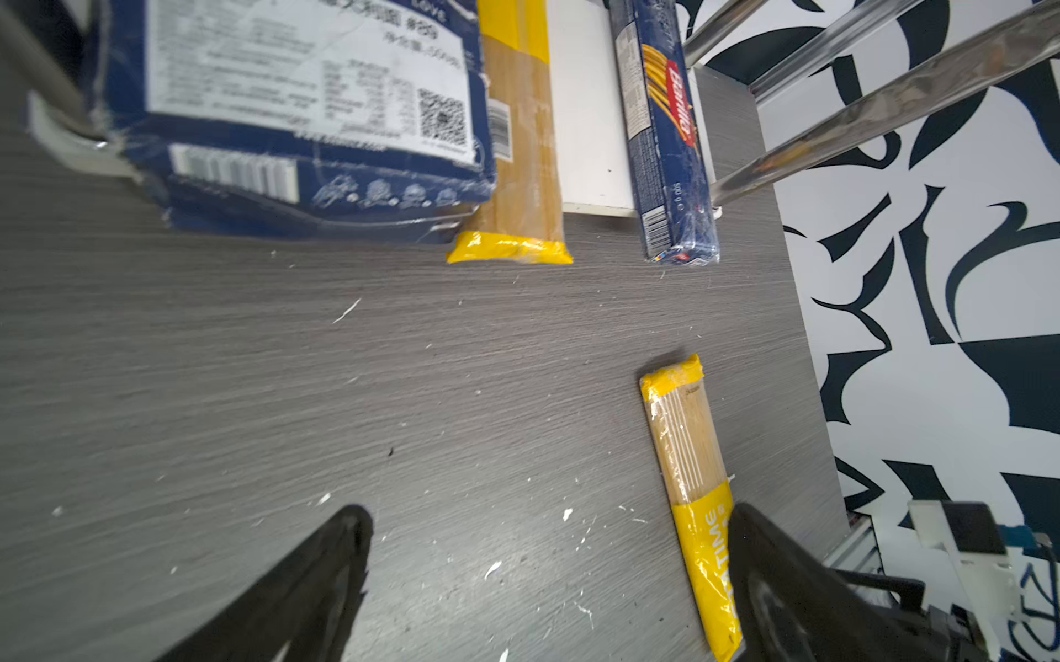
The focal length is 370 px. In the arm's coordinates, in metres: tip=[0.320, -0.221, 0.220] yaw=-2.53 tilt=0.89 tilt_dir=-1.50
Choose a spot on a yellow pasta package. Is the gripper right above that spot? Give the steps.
Yellow pasta package: pixel (671, 389)
Going straight down, the gripper lands at: (388, 462)
Error right in the image ~ 0.274 m
Error up in the image ~ 0.056 m
Image right, in the arm's axes = (cos(yaw), sin(yaw)) = (cos(-2.53), sin(-2.53)) = (-0.819, -0.574)
Image up, in the arm's axes = (-sin(yaw), cos(yaw)) = (0.574, -0.819)
Move = error right * image right + error up * image up = 0.274 * (-0.819, -0.574) + 0.056 * (0.574, -0.819) = (-0.192, -0.203) m
Target = tip + move = (0.320, -0.221) + (-0.192, -0.203) = (0.128, -0.424) m
Distance to move = sqrt((-0.192)**2 + (-0.203)**2) = 0.279 m
Lined up (within 0.02 m)? 0.279 >= 0.02, so no
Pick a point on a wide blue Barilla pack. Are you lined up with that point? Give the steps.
Wide blue Barilla pack: pixel (671, 194)
Going straight down, the gripper lands at: (388, 462)
Error right in the image ~ 0.196 m
Error up in the image ~ 0.206 m
Image right, in the arm's axes = (cos(yaw), sin(yaw)) = (cos(-2.53), sin(-2.53)) = (-0.819, -0.574)
Image up, in the arm's axes = (-sin(yaw), cos(yaw)) = (0.574, -0.819)
Move = error right * image right + error up * image up = 0.196 * (-0.819, -0.574) + 0.206 * (0.574, -0.819) = (-0.042, -0.281) m
Target = tip + move = (0.320, -0.221) + (-0.042, -0.281) = (0.278, -0.502) m
Distance to move = sqrt((-0.042)**2 + (-0.281)**2) = 0.284 m
Lined up (within 0.02 m)? 0.284 >= 0.02, so no
